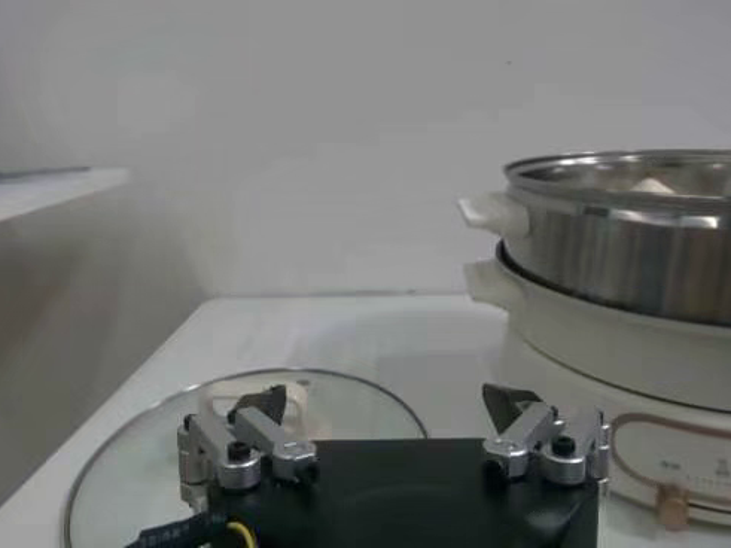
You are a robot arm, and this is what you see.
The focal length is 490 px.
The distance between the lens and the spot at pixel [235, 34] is 65.3 centimeters.
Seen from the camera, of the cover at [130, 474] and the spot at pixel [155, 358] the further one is the spot at pixel [155, 358].
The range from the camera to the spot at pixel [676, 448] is 30.5 centimeters.
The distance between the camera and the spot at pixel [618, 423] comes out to 32.2 centimeters.
